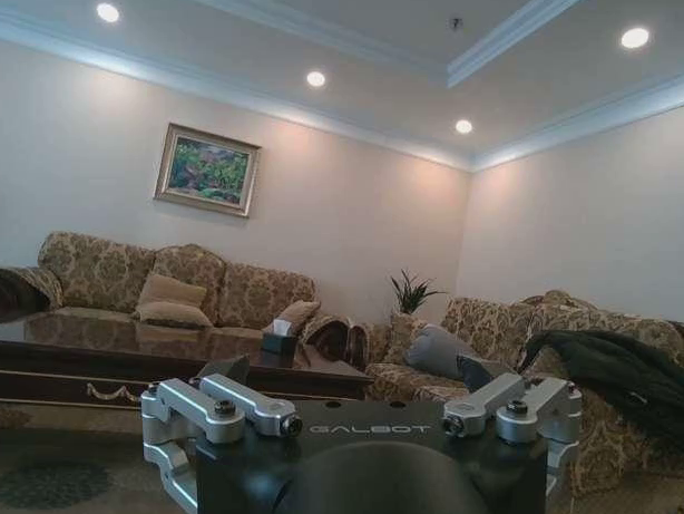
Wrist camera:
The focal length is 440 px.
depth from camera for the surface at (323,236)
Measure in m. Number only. 4.19
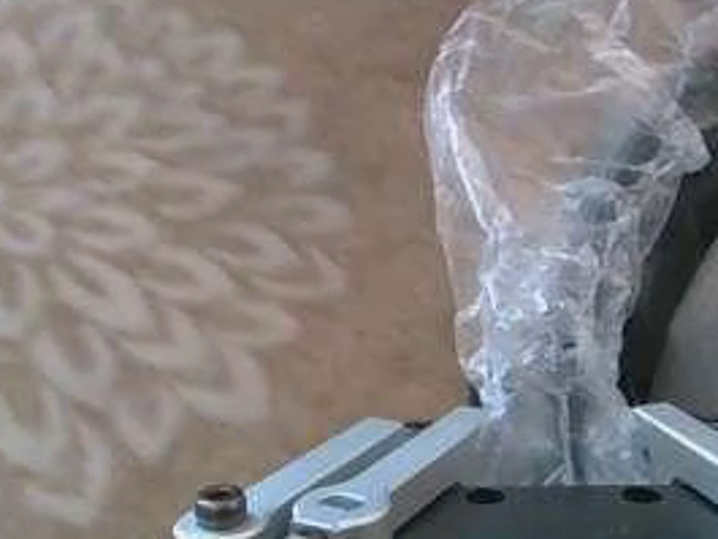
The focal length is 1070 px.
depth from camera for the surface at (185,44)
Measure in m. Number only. 0.82
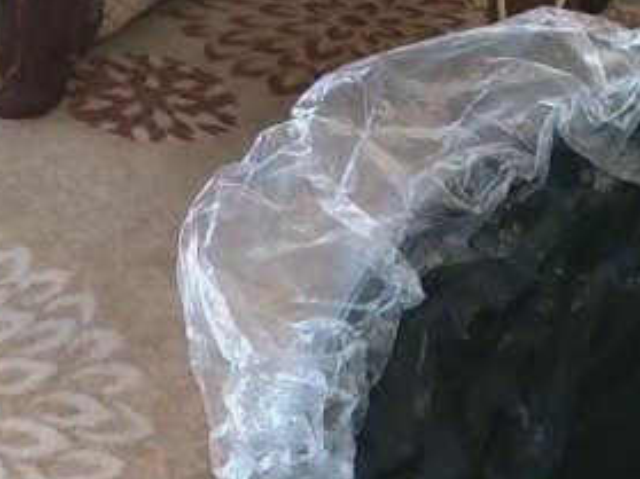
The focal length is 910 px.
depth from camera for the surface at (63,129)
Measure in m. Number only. 1.04
